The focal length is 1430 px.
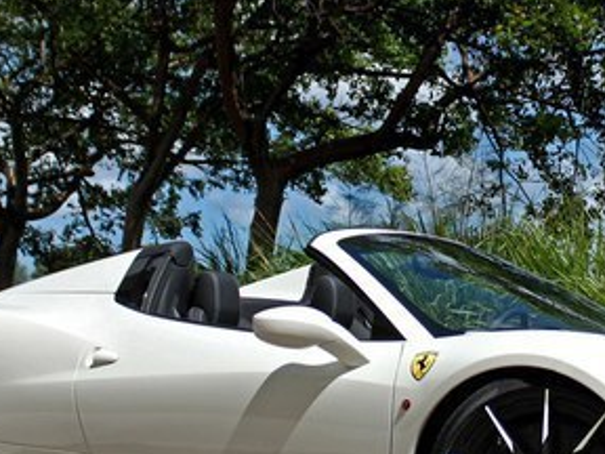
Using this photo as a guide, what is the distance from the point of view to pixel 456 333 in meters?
5.03

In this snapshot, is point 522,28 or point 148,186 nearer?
point 522,28

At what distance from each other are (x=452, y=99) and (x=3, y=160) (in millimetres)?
10392

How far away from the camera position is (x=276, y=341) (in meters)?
4.92

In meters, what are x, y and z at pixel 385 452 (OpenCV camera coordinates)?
(0.28, 0.76, 4.86)

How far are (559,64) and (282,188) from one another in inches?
168

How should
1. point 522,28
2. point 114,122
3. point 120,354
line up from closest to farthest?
point 120,354 < point 522,28 < point 114,122

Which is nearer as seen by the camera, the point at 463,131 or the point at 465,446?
the point at 465,446

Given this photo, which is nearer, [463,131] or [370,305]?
[370,305]

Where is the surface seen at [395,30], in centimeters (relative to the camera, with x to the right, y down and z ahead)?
(124, -260, 1902)

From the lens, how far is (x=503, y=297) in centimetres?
552

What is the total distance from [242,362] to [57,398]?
2.95ft

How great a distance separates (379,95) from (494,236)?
1116 cm

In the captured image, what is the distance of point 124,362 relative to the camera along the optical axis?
224 inches

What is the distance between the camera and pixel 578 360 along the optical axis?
456cm

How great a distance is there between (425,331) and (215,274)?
1199mm

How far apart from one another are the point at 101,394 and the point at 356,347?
1.20 metres

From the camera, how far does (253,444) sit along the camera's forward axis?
5.21 m

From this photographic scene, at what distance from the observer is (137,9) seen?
21.7 m

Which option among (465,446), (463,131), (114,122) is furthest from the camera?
(114,122)

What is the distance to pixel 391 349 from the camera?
500cm

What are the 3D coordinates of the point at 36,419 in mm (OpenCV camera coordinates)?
(-1032, 757, 5872)

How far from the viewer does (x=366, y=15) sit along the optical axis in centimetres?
1798
